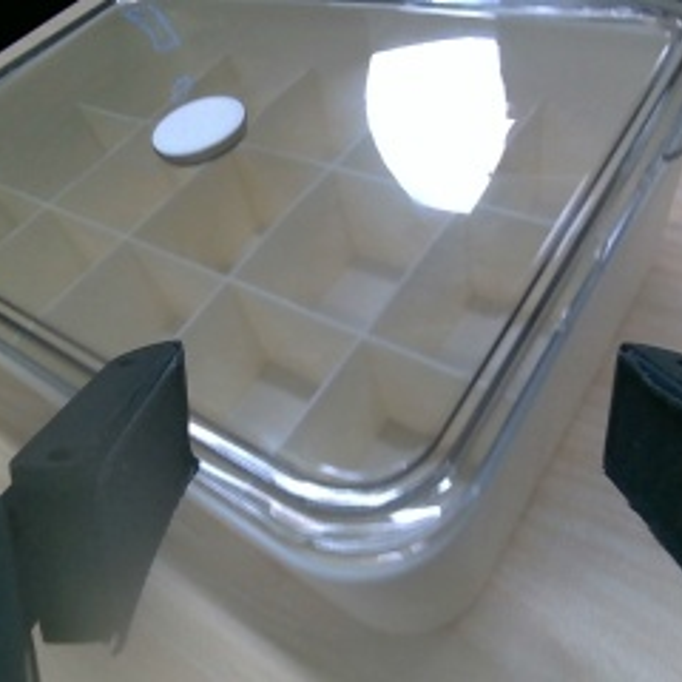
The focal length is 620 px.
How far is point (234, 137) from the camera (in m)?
0.212
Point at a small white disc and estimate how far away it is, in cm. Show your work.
Pixel: (200, 129)
Edge pixels: (156, 152), (242, 109)
Span in the image = √((242 − 156)² + (152 − 109)²) = 96 px
Real span ≈ 3.4 cm
Depth = focal length × real span / span in the image = 620 × 3.4 / 96 = 22.0 cm
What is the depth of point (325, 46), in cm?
27.9
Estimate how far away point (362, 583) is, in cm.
11.4
